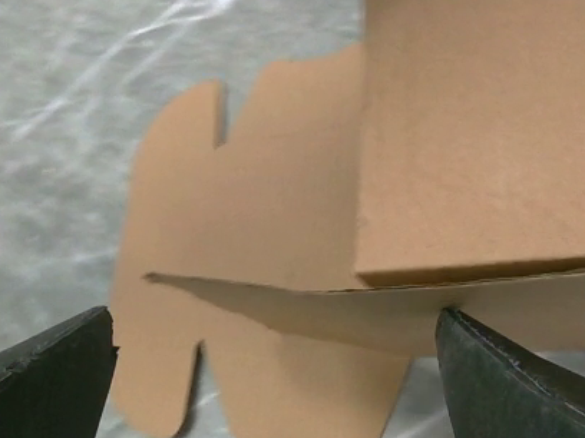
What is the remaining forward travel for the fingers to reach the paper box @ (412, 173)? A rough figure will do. 1 inch
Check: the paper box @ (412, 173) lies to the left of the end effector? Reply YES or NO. NO
